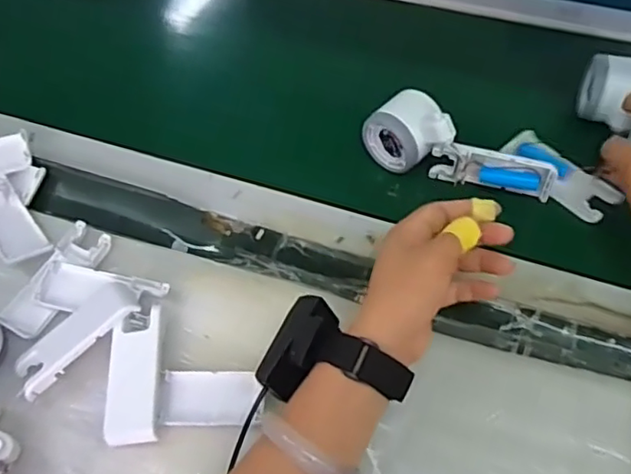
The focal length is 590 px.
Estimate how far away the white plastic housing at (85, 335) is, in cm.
45.6
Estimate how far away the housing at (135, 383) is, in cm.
43.5
